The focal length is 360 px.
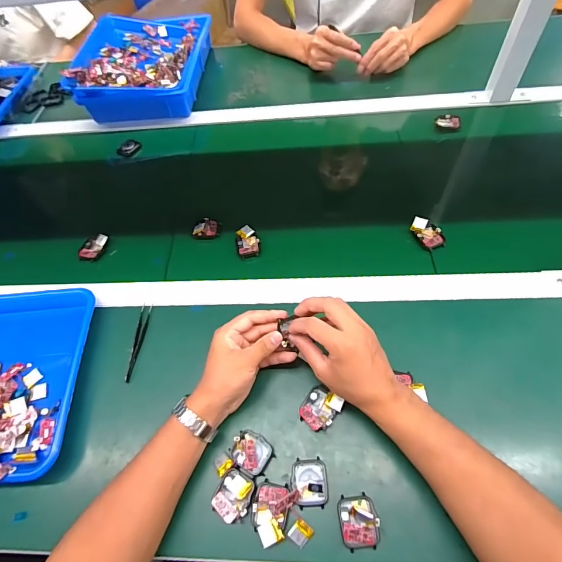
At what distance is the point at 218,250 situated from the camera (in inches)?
22.85

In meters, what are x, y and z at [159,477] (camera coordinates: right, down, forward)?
(-0.123, 0.199, 0.365)

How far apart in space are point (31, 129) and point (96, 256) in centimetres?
44.5

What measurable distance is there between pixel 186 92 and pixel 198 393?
60.6cm

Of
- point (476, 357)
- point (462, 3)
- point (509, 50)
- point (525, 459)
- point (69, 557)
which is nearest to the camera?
point (69, 557)

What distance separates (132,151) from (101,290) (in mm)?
309

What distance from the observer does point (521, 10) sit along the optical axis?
1.908ft

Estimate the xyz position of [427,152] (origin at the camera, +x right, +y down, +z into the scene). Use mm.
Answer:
(451, -397, 1111)

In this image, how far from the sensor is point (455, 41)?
0.80 meters

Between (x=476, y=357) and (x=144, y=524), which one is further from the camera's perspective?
(x=476, y=357)

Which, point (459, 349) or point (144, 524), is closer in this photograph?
point (144, 524)

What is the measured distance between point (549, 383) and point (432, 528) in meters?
0.22

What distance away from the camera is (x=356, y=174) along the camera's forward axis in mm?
1249

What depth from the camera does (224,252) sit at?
0.58 meters

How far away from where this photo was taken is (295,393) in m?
0.45

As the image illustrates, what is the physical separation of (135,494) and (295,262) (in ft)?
1.23

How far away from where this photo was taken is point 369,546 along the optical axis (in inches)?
14.08

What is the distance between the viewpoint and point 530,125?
0.73 m

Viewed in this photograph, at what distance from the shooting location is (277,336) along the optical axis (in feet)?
1.40

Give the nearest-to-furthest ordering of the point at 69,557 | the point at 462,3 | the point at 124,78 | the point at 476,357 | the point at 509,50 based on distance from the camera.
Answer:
the point at 69,557 < the point at 476,357 < the point at 509,50 < the point at 124,78 < the point at 462,3

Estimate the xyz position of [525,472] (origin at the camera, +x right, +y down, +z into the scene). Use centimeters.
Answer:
(25.9, 20.3, 38.1)

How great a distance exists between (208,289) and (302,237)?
0.20 m
